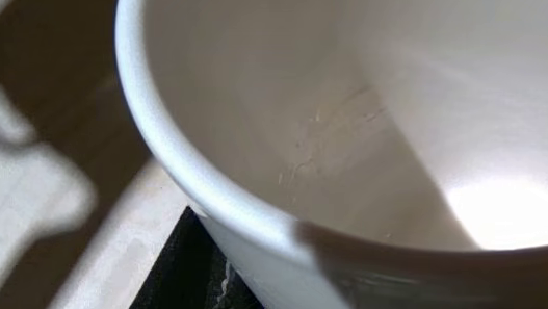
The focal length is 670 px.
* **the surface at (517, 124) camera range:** 0.112 meters
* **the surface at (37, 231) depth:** 0.284 meters
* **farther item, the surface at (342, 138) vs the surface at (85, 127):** the surface at (85, 127)
